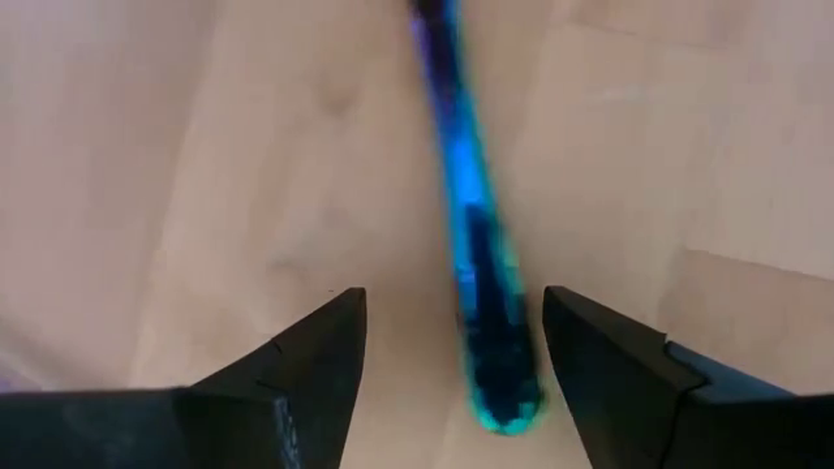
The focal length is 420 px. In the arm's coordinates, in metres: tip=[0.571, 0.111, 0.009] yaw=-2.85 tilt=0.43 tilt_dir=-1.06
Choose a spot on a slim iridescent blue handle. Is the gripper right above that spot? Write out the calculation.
Slim iridescent blue handle: pixel (499, 353)
Where the gripper would land: (460, 309)
Offset right in the image ≈ 0.011 m
Offset up in the image ≈ -0.012 m
Image right, in the arm's axes = (cos(yaw), sin(yaw)) = (cos(-2.85), sin(-2.85)) = (-0.958, -0.287)
Image up, in the arm's axes = (-sin(yaw), cos(yaw)) = (0.287, -0.958)
Move = offset right * image right + offset up * image up = 0.011 * (-0.958, -0.287) + (-0.012) * (0.287, -0.958) = (-0.014, 0.008) m
Target = tip + move = (0.571, 0.111) + (-0.014, 0.008) = (0.557, 0.119) m
Length of the move = sqrt((-0.014)^2 + 0.008^2) = 0.016 m
Lined up (within 0.02 m)? 0.016 < 0.02, so yes
